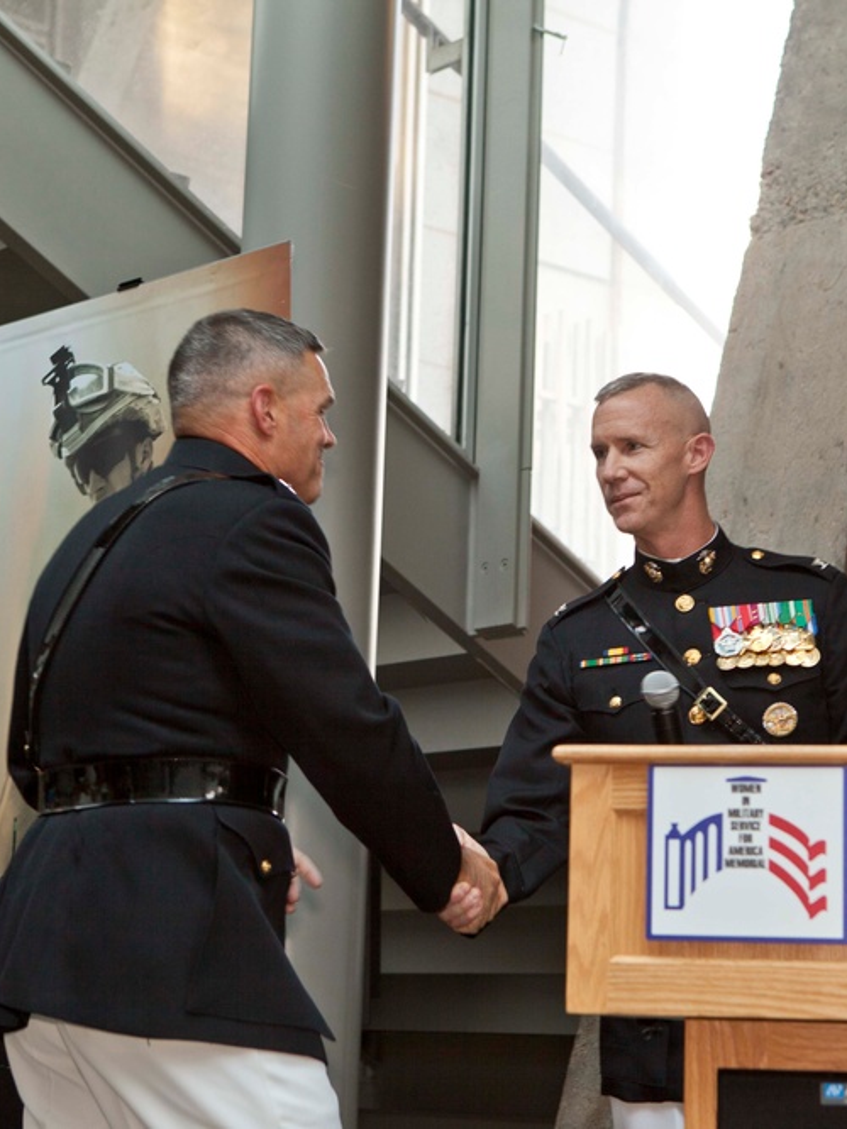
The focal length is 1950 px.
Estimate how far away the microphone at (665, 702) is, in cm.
231.2
